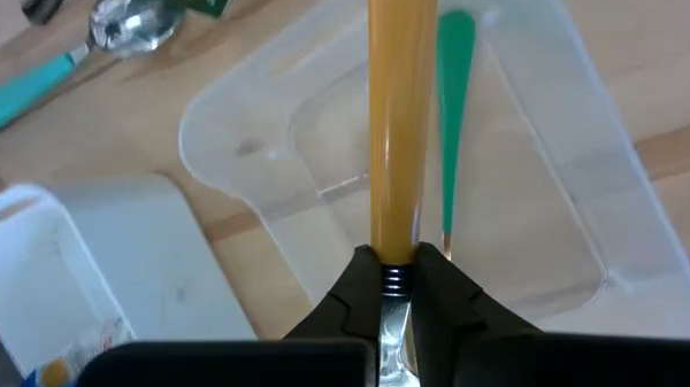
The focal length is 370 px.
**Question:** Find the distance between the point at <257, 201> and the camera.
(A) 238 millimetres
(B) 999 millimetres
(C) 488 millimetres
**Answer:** A

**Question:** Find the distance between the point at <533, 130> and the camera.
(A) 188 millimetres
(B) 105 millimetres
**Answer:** A

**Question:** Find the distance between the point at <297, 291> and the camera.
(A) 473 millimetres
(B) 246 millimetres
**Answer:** B

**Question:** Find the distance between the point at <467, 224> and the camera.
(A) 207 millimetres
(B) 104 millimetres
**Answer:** A

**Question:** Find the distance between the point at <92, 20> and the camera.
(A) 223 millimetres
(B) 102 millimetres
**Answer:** A

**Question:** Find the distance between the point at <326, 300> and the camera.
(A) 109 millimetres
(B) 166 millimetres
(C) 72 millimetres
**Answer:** C

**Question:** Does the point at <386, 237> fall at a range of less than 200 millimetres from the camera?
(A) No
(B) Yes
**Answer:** B

